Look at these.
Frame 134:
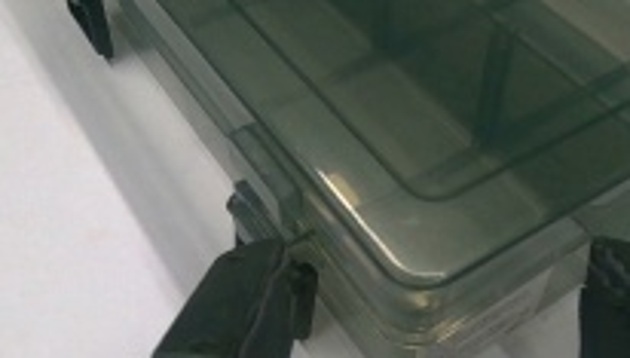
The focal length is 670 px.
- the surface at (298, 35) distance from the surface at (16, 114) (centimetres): 8.7
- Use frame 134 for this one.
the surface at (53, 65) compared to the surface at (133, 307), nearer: surface at (133, 307)
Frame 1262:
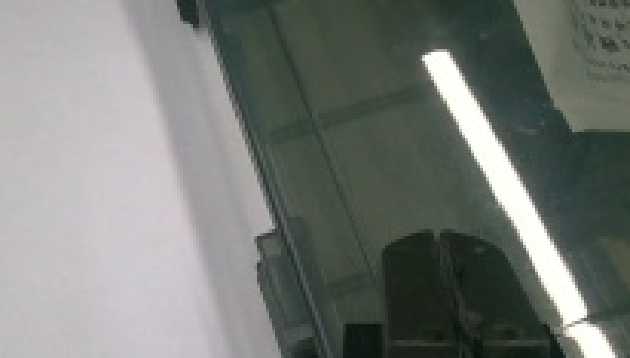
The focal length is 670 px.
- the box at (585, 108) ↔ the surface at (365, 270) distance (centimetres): 6.5
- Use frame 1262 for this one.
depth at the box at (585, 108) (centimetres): 14.5
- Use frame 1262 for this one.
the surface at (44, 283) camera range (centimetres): 17.5
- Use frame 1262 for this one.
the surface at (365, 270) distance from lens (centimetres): 16.7
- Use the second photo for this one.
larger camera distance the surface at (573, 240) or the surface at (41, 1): surface at (41, 1)
